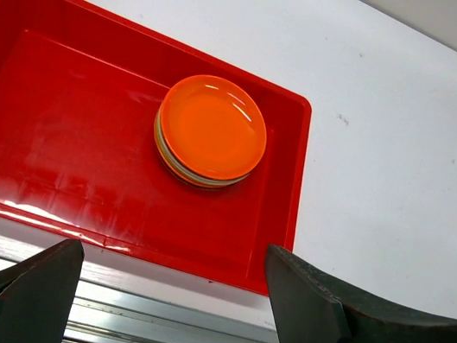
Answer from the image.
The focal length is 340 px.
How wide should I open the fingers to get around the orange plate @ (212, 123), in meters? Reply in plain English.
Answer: Measured across, the orange plate @ (212, 123) comes to 0.148 m.
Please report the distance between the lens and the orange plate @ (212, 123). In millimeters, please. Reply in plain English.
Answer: The depth of the orange plate @ (212, 123) is 453 mm.
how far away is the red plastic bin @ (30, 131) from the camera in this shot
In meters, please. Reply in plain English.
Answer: The range from the camera to the red plastic bin @ (30, 131) is 0.433 m.
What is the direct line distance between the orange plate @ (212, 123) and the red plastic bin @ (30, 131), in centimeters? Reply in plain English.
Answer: Taking depth into account, the orange plate @ (212, 123) and the red plastic bin @ (30, 131) are 23.7 cm apart.
